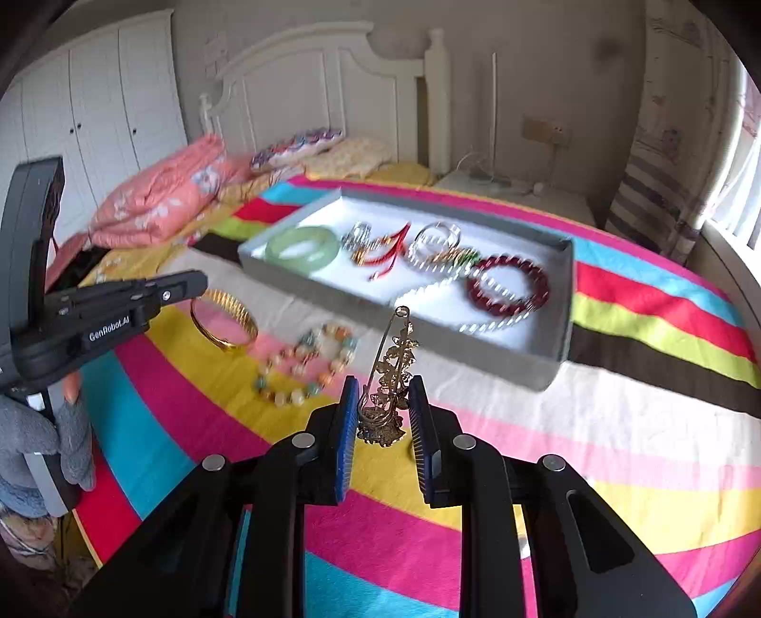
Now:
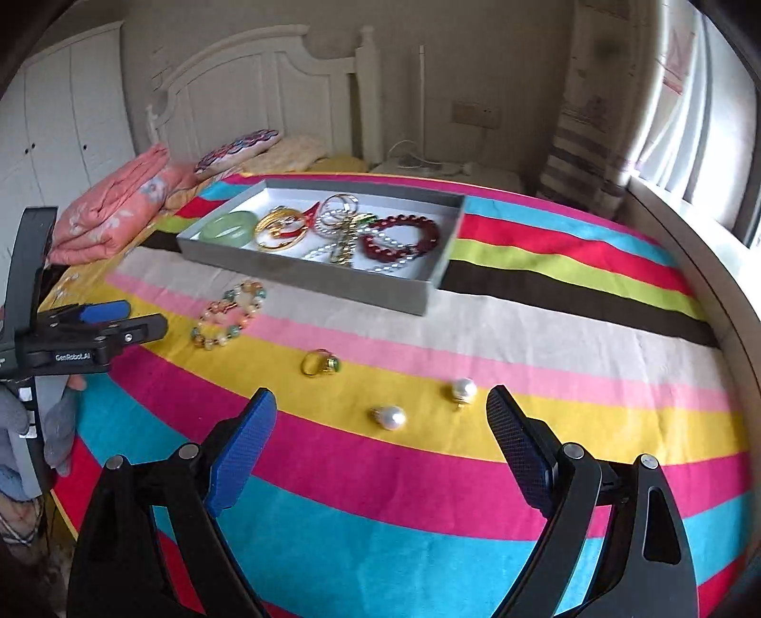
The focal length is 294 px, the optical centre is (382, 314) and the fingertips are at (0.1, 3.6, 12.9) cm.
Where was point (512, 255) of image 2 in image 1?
[616, 315]
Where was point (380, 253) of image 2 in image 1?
[492, 306]
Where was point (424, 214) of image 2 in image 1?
[528, 255]
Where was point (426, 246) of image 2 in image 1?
[538, 300]
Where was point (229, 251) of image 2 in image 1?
[307, 282]
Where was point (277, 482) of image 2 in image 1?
[380, 582]
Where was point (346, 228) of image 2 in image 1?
[444, 265]
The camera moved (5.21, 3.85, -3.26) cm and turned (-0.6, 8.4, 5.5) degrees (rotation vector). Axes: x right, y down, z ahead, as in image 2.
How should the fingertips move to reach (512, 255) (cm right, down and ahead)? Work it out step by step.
In image 1: (616, 315)
Lens distortion: too large to triangulate
Depth by eye ≈ 26.6 cm
Right of the camera ≈ 12.9 cm
Down from the camera ≈ -5.9 cm
Offset = (right, down, depth) - fingertips = (12.9, -5.9, 26.6) - (0.1, 3.6, 12.9) = (12.8, -9.5, 13.7) cm
Between the fingers? no
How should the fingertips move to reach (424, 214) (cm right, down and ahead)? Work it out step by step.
In image 1: (528, 255)
Lens distortion: too large to triangulate
Depth by eye ≈ 32.4 cm
Right of the camera ≈ 4.8 cm
Down from the camera ≈ -11.6 cm
Offset = (right, down, depth) - fingertips = (4.8, -11.6, 32.4) - (0.1, 3.6, 12.9) = (4.7, -15.2, 19.5) cm
Between the fingers? no
